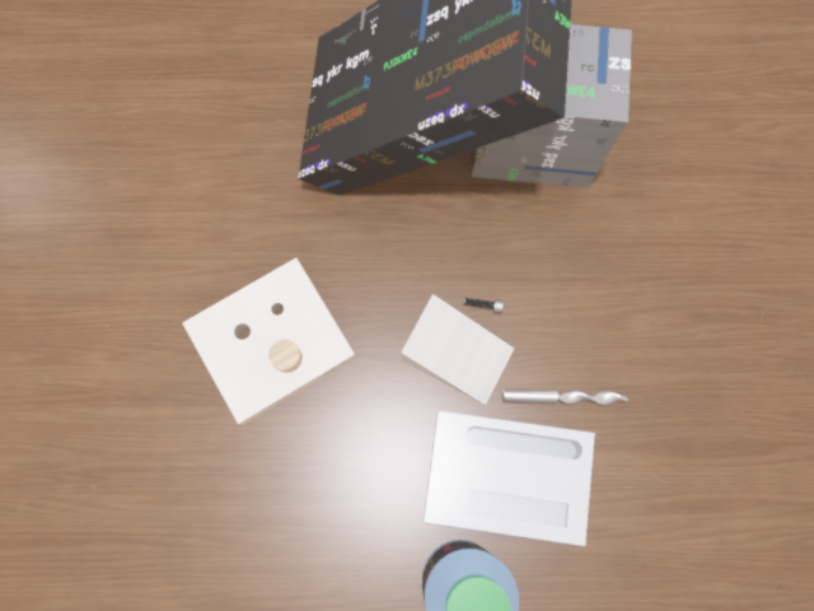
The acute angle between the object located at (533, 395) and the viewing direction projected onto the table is 89°.
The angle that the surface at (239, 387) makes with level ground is 0°.
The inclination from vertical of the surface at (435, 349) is 63°.
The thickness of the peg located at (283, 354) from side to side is 0.020 meters.
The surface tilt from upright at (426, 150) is 0°.
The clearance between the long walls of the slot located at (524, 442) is 0.012 meters.
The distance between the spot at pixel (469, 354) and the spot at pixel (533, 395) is 0.048 meters.
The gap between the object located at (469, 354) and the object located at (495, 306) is 0.010 meters.
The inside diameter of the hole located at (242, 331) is 0.011 meters.
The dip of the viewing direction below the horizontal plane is 77°.
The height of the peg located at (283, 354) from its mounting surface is 0.015 meters.
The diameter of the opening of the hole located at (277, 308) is 0.009 meters.
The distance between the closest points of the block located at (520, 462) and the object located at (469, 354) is 0.010 meters.
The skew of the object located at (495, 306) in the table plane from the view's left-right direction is 9°.
